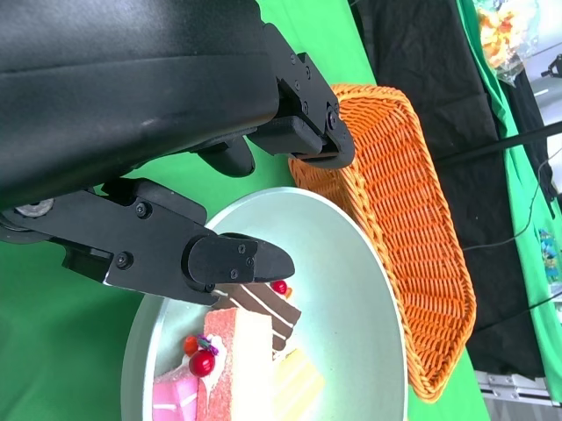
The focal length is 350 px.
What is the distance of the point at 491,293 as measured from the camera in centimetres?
89.9

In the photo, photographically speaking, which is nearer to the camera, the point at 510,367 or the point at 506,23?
the point at 506,23

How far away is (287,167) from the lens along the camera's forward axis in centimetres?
36.3

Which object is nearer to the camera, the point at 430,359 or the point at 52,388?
the point at 52,388

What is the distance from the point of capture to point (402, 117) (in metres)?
0.428

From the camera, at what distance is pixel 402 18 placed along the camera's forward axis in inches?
33.46

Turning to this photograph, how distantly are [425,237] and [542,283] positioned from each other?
2.070ft

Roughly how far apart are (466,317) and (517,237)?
58.7cm

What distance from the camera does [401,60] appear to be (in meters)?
0.875

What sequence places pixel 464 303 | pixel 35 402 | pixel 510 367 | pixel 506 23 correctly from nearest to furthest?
pixel 35 402
pixel 464 303
pixel 506 23
pixel 510 367

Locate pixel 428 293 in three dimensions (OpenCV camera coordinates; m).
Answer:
(0.171, 0.100, 0.418)

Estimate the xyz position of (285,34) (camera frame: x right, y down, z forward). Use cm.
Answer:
(-0.2, -21.4, 41.4)

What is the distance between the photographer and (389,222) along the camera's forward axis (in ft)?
1.448

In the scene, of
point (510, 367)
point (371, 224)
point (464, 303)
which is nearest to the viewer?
point (371, 224)

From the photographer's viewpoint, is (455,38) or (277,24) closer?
(277,24)

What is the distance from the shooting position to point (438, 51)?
82.5cm

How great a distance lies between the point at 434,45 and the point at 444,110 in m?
0.157

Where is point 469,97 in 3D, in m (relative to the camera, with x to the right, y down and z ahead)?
(0.434, -0.270, 0.813)

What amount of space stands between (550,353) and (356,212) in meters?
0.873

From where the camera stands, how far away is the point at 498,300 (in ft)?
2.933

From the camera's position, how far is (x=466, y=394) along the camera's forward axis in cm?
54.2

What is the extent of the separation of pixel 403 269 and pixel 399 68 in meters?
0.645

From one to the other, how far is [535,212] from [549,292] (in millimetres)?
202
